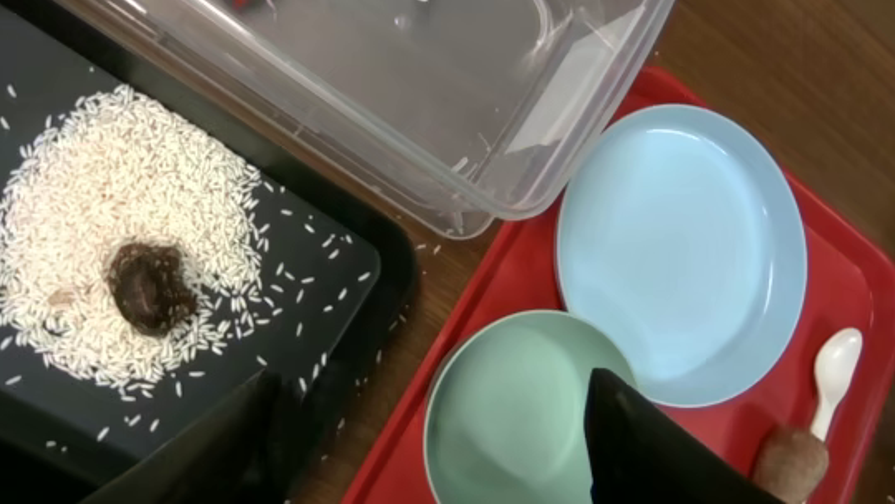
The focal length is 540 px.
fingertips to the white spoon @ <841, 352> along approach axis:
217 millimeters
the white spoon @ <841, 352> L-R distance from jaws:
right by 277 millimeters
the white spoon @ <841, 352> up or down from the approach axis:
down
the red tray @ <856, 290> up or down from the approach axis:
down
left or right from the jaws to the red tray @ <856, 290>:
right
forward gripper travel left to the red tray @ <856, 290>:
254 millimeters
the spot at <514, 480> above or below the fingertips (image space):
below
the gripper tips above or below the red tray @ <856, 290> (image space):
below
